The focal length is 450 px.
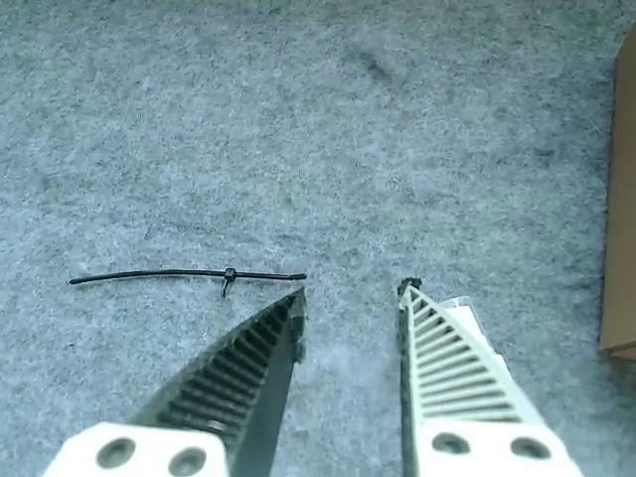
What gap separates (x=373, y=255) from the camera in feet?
0.655

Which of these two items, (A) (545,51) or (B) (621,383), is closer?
(B) (621,383)

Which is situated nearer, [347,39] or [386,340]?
[386,340]

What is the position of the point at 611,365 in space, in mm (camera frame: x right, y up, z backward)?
(114, -49, -174)

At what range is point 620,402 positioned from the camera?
0.169 m

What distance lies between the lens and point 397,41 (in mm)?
240

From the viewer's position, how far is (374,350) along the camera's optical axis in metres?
0.185

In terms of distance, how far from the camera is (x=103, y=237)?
0.218 m

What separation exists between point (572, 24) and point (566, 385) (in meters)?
0.181

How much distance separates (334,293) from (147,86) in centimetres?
15.6

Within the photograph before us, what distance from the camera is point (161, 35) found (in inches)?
10.22

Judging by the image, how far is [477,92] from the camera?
22.4 centimetres

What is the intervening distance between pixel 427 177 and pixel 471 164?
21mm

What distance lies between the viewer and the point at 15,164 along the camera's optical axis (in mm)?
238

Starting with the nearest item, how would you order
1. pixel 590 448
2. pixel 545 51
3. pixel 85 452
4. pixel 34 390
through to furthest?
1. pixel 85 452
2. pixel 590 448
3. pixel 34 390
4. pixel 545 51

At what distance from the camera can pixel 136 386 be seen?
0.626 feet

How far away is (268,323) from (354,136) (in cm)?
13.0

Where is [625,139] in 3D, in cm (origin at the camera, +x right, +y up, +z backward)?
(13.1, 4.2, -19.1)

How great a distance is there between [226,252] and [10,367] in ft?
0.352

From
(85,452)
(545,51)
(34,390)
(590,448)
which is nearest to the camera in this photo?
(85,452)

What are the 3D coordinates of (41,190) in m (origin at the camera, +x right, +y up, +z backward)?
(-0.142, 0.024, -0.231)

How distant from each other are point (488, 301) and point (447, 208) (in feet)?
0.147

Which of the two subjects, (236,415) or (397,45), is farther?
(397,45)
